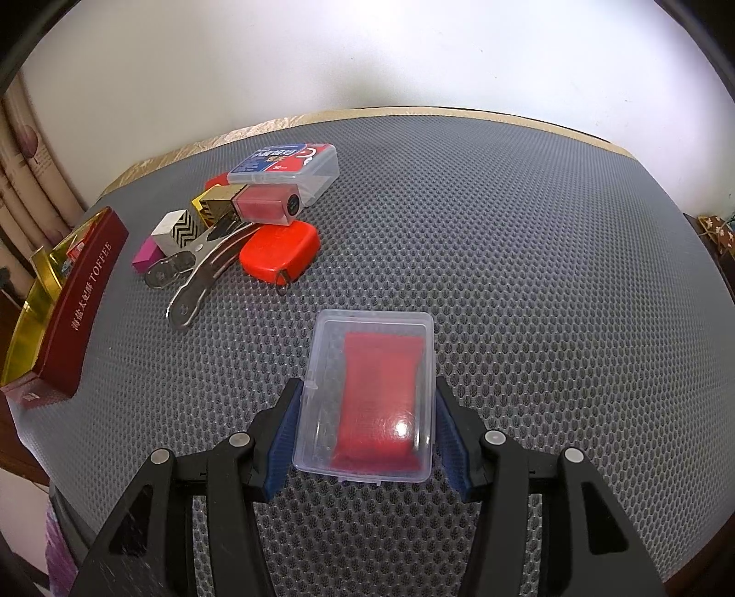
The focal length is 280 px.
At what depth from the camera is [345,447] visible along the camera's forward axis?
95mm

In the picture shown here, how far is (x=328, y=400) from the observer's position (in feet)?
0.340

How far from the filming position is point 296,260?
173 mm

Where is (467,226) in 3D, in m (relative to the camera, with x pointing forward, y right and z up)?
(0.195, 0.074, 0.062)

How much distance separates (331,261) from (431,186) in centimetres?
11.5

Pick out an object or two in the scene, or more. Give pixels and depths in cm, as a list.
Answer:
- grey mat (528,276): 16.8 cm

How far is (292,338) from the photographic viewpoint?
0.157 m

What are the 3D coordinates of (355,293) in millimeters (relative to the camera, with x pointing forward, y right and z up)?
(169, -7, 9)

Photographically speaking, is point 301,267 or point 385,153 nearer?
point 301,267

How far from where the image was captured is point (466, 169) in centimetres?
23.8

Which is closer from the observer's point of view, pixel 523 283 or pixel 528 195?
pixel 523 283

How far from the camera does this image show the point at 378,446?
9.3cm

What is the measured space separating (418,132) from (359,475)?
0.350 metres

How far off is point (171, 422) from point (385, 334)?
0.469 feet

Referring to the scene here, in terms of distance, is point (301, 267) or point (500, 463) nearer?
point (500, 463)

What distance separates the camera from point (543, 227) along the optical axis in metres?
0.190

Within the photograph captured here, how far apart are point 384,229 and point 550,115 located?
0.446m

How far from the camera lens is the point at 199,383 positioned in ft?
0.475
